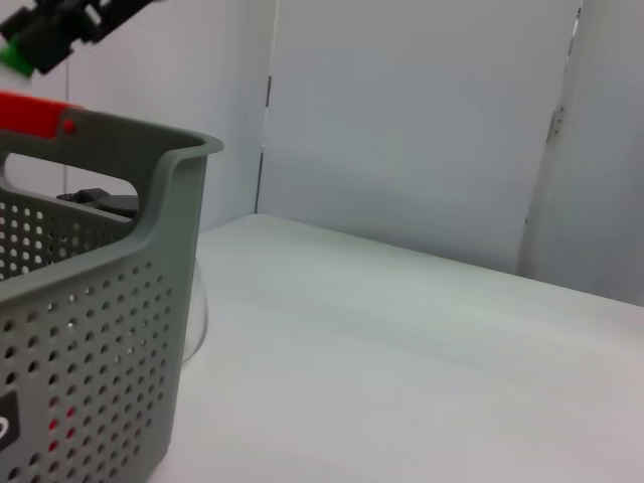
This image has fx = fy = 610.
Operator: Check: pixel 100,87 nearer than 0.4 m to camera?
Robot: no
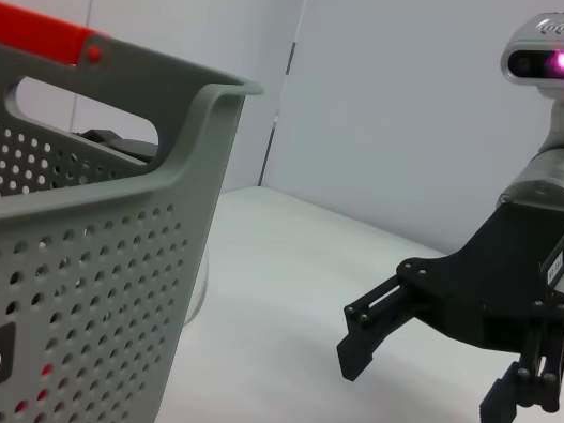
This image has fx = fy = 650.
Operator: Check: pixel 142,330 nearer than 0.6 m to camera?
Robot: yes
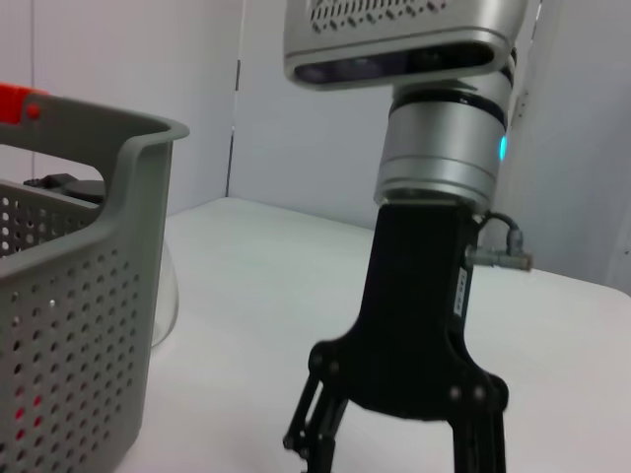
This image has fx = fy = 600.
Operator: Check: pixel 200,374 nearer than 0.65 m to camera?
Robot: yes
